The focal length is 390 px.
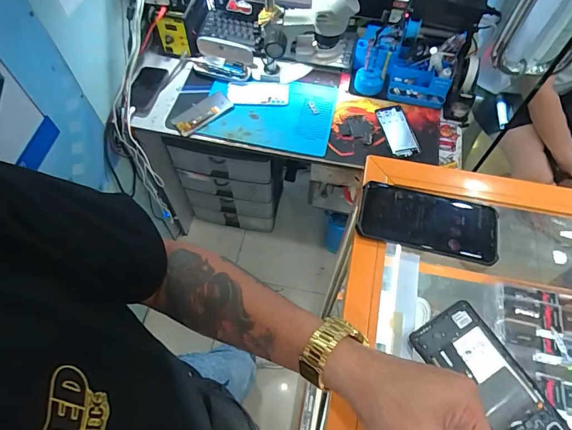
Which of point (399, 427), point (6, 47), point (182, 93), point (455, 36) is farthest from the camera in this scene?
point (182, 93)

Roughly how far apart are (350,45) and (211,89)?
0.389m

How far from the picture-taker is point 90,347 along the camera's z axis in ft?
0.913

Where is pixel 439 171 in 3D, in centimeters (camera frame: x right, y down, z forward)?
(18.4, -5.2, 46.9)

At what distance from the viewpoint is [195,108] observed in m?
1.012

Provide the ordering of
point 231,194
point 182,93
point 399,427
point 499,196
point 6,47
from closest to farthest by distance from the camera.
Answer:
point 399,427 → point 499,196 → point 6,47 → point 182,93 → point 231,194

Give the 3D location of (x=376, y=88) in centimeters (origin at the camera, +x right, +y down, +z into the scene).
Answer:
(23.5, -32.7, 101.6)

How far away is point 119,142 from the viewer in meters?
1.025

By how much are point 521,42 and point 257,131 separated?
62.5 centimetres

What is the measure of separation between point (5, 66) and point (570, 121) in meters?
1.428

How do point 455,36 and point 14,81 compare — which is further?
point 455,36

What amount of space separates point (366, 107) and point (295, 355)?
820 millimetres

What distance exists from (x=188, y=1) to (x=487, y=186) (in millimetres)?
862

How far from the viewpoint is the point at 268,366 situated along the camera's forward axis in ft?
4.543

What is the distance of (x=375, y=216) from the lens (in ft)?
1.417

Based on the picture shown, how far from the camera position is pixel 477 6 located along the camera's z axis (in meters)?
0.913

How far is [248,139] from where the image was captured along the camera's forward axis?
985 mm

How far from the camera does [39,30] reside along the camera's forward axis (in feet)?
2.374

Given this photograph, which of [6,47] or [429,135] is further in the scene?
[429,135]

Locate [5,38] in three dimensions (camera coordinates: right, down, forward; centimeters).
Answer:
(-47.2, -29.7, 65.7)

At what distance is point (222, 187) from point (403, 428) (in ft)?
3.823

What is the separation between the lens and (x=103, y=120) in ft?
3.130

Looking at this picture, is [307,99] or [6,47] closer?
[6,47]
